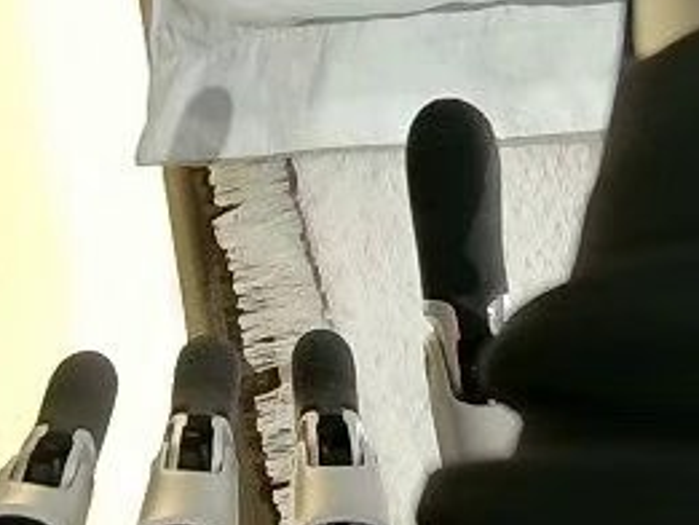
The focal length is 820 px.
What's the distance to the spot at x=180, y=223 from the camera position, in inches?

approximately 14.5 in

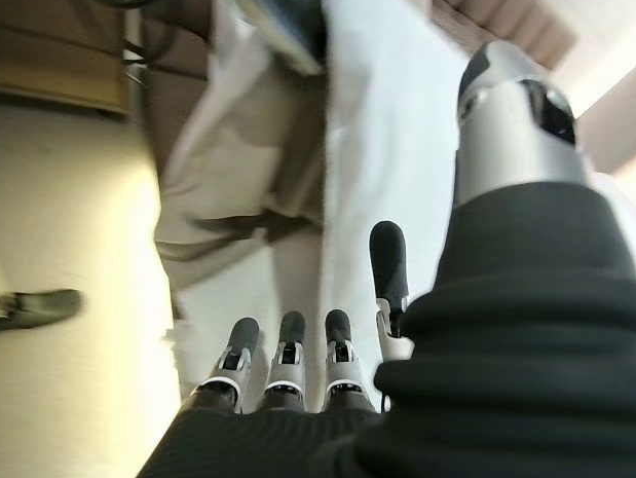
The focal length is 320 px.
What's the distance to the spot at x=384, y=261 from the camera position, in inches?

approximately 4.7 in

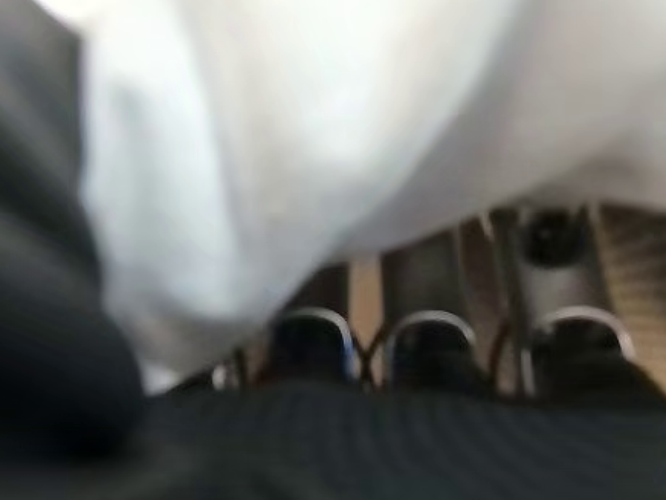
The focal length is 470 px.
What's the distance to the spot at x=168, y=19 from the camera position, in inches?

approximately 2.9 in

